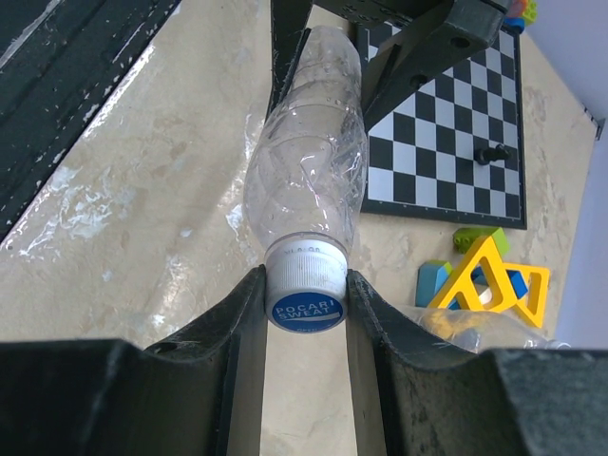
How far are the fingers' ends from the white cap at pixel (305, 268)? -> 2.4 cm
